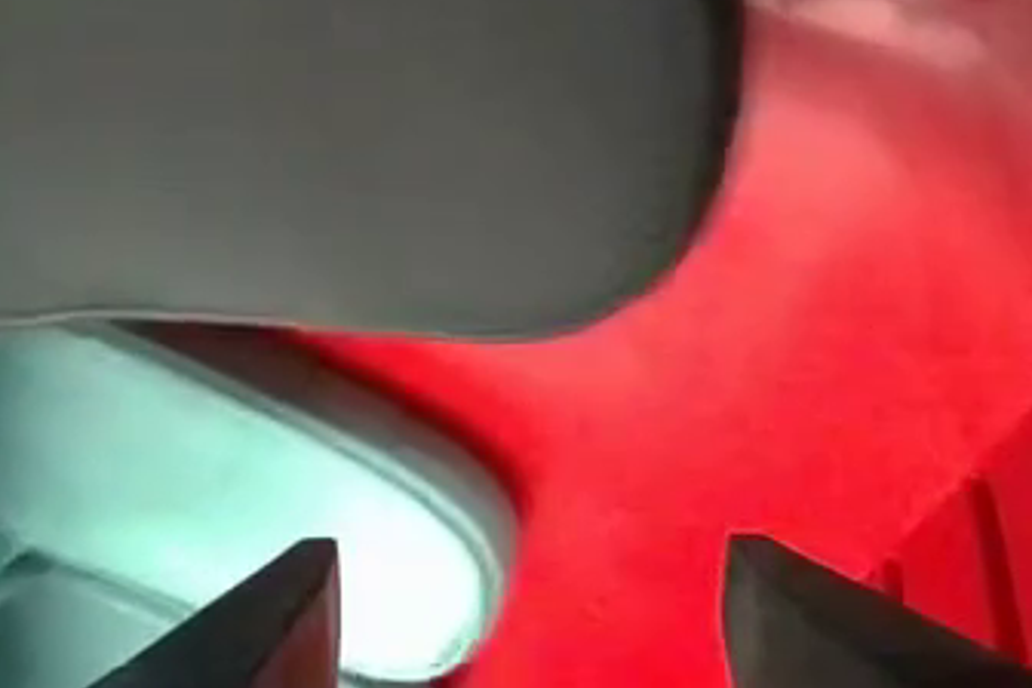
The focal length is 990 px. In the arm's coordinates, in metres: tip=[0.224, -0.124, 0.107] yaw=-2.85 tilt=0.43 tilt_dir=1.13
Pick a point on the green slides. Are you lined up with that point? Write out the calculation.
Green slides: at (96, 560)
Where the gripper would land: (675, 167)
Gap right in the picture ≈ -0.141 m
Gap up in the picture ≈ -0.127 m
Picture right, in the arm's axes = (cos(yaw), sin(yaw)) = (cos(-2.85), sin(-2.85)) = (-0.958, -0.287)
Picture up, in the arm's axes = (-sin(yaw), cos(yaw)) = (0.287, -0.958)
Move = gap right × picture right + gap up × picture up = -0.141 × (-0.958, -0.287) + (-0.127) × (0.287, -0.958) = (0.099, 0.162) m
Target = tip + move = (0.224, -0.124) + (0.099, 0.162) = (0.323, 0.038) m
Distance to move = √(0.099² + 0.162²) = 0.190 m
Lined up (within 0.02 m)? 0.190 ≥ 0.02, so no
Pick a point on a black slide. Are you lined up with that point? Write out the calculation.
Black slide: at (66, 69)
Where the gripper would land: (675, 167)
Gap right in the picture ≈ -0.072 m
Gap up in the picture ≈ 0.037 m
Picture right, in the arm's axes = (cos(yaw), sin(yaw)) = (cos(-2.85), sin(-2.85)) = (-0.958, -0.287)
Picture up, in the arm's axes = (-sin(yaw), cos(yaw)) = (0.287, -0.958)
Move = gap right × picture right + gap up × picture up = -0.072 × (-0.958, -0.287) + 0.037 × (0.287, -0.958) = (0.080, -0.015) m
Target = tip + move = (0.224, -0.124) + (0.080, -0.015) = (0.304, -0.139) m
Distance to move = √(0.080² + (-0.015)²) = 0.081 m
Lined up (within 0.02 m)? 0.081 ≥ 0.02, so no
